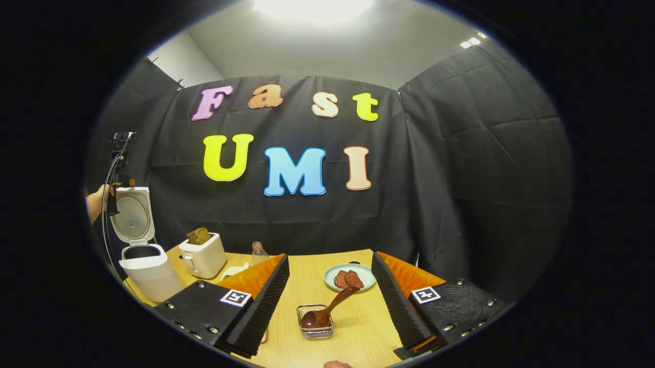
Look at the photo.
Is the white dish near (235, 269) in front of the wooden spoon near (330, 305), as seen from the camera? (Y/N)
N.
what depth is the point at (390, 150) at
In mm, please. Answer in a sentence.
The point at (390, 150) is at a depth of 1006 mm.
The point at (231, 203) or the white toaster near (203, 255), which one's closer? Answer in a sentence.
Depth-wise, of the white toaster near (203, 255) and the point at (231, 203), the nearer is the white toaster near (203, 255).
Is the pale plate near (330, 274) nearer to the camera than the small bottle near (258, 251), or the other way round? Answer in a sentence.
Between the small bottle near (258, 251) and the pale plate near (330, 274), the lens is nearest to the small bottle.
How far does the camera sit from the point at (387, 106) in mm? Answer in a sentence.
The point at (387, 106) appears at a camera distance of 1033 mm.
